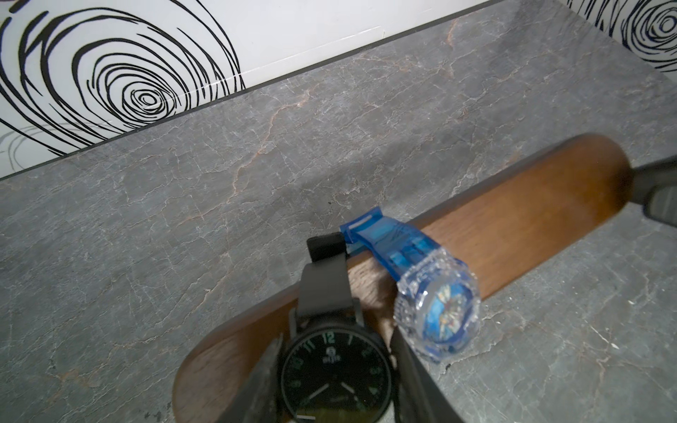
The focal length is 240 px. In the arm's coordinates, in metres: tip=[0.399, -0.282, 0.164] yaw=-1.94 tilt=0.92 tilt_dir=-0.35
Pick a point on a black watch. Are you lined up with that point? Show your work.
Black watch: at (335, 369)
Where the gripper would land if it went straight down: (336, 347)
Error right in the picture ≈ 0.000 m
Error up in the picture ≈ -0.005 m
Picture right, in the arm's axes = (cos(yaw), sin(yaw)) = (cos(-1.94), sin(-1.94)) = (-0.361, -0.933)
Picture up, in the arm's axes = (-sin(yaw), cos(yaw)) = (0.933, -0.361)
Move = error right × picture right + error up × picture up = 0.000 × (-0.361, -0.933) + (-0.005) × (0.933, -0.361) = (-0.005, 0.002) m
New position = tip + move = (0.399, -0.282) + (-0.005, 0.002) = (0.394, -0.280) m
Distance to move = √((-0.005)² + 0.002²) = 0.005 m
Lined up (within 0.02 m)? 0.005 < 0.02, so yes
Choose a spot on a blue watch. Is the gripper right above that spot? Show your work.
Blue watch: at (438, 311)
Where the gripper would land if it went straight down: (336, 347)
Error right in the picture ≈ 0.040 m
Error up in the picture ≈ 0.012 m
Picture right, in the arm's axes = (cos(yaw), sin(yaw)) = (cos(-1.94), sin(-1.94)) = (-0.361, -0.933)
Picture up, in the arm's axes = (-sin(yaw), cos(yaw)) = (0.933, -0.361)
Move = error right × picture right + error up × picture up = 0.040 × (-0.361, -0.933) + 0.012 × (0.933, -0.361) = (-0.003, -0.042) m
New position = tip + move = (0.399, -0.282) + (-0.003, -0.042) = (0.396, -0.324) m
Distance to move = √((-0.003)² + (-0.042)²) = 0.042 m
Lined up (within 0.02 m)? 0.042 ≥ 0.02, so no
